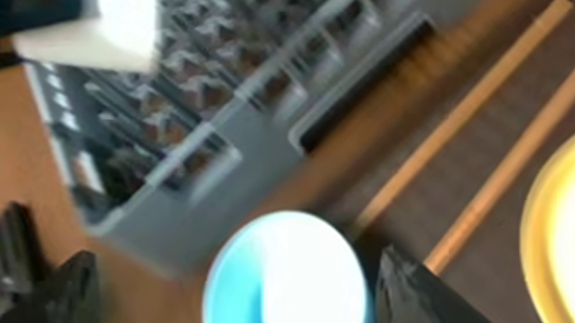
fingertips to the light-blue bowl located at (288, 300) along approach axis: 0.234 m.
alignment offset from the gripper axis to the light-blue bowl: 0.043 m to the right / 0.234 m down.
